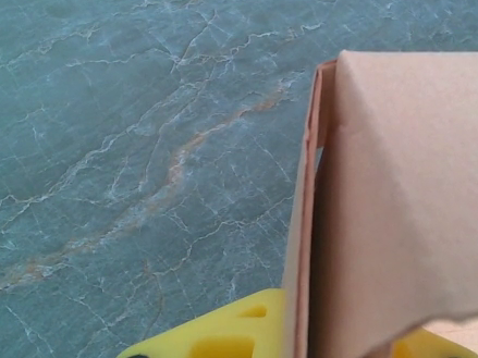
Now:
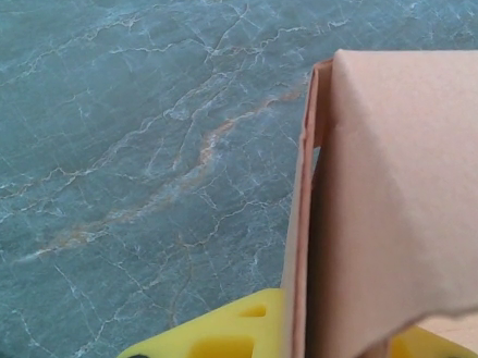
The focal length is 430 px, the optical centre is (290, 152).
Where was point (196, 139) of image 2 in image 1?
[164, 156]
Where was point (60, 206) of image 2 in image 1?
[12, 238]
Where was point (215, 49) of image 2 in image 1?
[181, 58]
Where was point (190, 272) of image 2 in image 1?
[160, 304]
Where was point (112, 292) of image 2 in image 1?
[73, 331]
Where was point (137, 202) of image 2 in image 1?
[100, 229]
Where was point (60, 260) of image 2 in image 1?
[13, 299]
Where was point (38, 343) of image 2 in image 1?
out of view
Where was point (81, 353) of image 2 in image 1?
out of view
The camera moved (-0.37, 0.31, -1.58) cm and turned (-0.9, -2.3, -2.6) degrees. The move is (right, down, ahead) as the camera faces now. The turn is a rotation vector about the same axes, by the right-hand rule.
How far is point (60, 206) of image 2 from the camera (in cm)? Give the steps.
Match in image 1: (12, 238)
Lens distortion: small
Without the rotation = (12, 238) rotated by (0.9, 2.3, 2.6) degrees = (33, 217)
Disparity in x = 33 − 60 = -27 px
Pixels from centre = 33 − 290 = -257 px
Depth = (focal length × move right − pixels from centre × move ahead) ÷ disparity = (430 × (-0.37) − (-257) × (-1.58)) ÷ (-27) = (-159.1 − 406.06) ÷ (-27) = -565.16 ÷ (-27) = 20.9 cm
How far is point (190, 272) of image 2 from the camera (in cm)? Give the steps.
Match in image 1: (160, 304)
Lens distortion: small
Without the rotation = (160, 304) rotated by (0.9, 2.3, 2.6) degrees = (173, 289)
Disparity in x = 173 − 190 = -17 px
Pixels from centre = 173 − 290 = -117 px
Depth = (focal length × move right − pixels from centre × move ahead) ÷ disparity = (430 × (-0.37) − (-117) × (-1.58)) ÷ (-17) = (-159.1 − 184.86) ÷ (-17) = -343.96 ÷ (-17) = 20.2 cm
